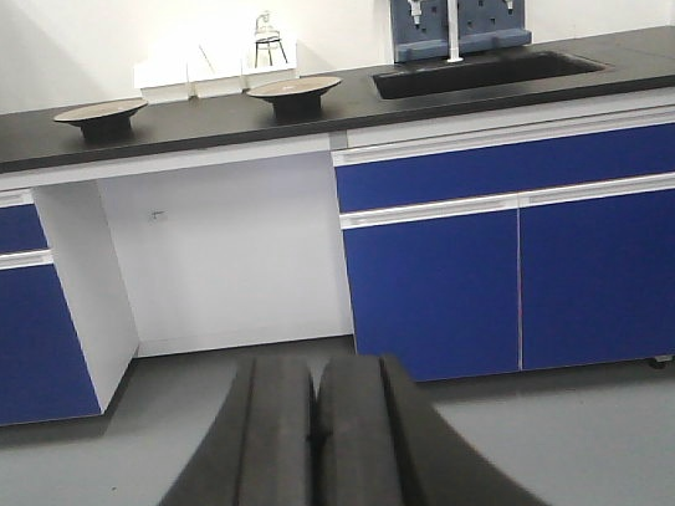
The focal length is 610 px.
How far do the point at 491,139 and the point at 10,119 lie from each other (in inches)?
56.10

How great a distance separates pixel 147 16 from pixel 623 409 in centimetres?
171.1

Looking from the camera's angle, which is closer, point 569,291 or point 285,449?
point 285,449

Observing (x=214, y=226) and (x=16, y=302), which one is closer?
(x=16, y=302)

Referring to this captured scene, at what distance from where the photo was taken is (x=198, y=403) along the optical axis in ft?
5.61

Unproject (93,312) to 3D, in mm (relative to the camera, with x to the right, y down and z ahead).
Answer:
(-633, 155, 1591)

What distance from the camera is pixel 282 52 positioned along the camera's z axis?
5.921 ft

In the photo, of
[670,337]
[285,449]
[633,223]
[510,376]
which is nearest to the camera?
[285,449]

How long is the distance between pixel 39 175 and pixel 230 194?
535 mm

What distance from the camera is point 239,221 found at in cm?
175.3

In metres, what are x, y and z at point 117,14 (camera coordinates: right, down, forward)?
(-0.678, -0.737, 1.875)

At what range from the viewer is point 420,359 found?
1.52m

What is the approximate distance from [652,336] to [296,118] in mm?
975

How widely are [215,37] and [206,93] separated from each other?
253mm

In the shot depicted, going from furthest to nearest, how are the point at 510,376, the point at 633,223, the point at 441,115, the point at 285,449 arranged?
the point at 510,376, the point at 633,223, the point at 441,115, the point at 285,449

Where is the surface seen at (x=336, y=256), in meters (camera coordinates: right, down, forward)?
(-0.004, 0.011, 1.799)

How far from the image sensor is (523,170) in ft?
4.38

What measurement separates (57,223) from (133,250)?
0.35 metres

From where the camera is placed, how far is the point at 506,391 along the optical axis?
1599mm

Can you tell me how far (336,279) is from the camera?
72.06 inches

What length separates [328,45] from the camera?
75.65 inches

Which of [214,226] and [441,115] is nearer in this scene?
[441,115]

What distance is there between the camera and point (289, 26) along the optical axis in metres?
1.90
